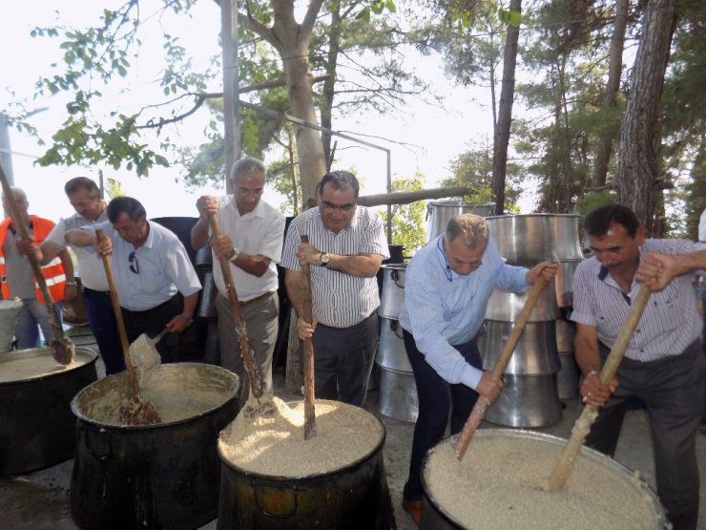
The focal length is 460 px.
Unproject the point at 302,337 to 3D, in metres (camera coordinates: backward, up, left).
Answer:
(-2.32, -0.37, 0.25)

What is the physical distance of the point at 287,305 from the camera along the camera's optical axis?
4977 mm

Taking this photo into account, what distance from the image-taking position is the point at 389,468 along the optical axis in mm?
3307

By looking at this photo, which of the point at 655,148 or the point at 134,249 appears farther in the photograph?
the point at 655,148

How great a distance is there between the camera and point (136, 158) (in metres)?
4.47

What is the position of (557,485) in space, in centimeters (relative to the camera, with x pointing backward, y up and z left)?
(-174, -83, -77)

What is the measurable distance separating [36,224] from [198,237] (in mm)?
2276

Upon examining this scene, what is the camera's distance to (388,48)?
8.83m

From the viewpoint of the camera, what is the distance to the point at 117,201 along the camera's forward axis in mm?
3174

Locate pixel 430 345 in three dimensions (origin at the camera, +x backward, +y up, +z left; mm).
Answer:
(-2172, -378, -366)

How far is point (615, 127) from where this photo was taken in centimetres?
707

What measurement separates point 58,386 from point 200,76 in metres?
3.35

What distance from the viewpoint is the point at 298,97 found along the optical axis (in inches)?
206

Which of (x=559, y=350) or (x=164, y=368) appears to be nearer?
(x=164, y=368)

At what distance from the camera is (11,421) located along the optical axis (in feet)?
9.87

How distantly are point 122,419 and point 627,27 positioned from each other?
11038mm

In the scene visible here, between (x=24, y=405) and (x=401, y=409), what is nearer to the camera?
(x=24, y=405)

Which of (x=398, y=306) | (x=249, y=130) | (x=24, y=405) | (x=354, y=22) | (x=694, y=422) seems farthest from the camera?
(x=354, y=22)

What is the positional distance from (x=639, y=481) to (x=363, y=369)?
5.66 ft

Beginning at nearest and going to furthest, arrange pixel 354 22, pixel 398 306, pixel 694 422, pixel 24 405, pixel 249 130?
pixel 694 422 → pixel 24 405 → pixel 398 306 → pixel 249 130 → pixel 354 22

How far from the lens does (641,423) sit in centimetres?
393

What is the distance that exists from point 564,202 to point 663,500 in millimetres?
11183

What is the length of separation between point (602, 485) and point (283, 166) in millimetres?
12626
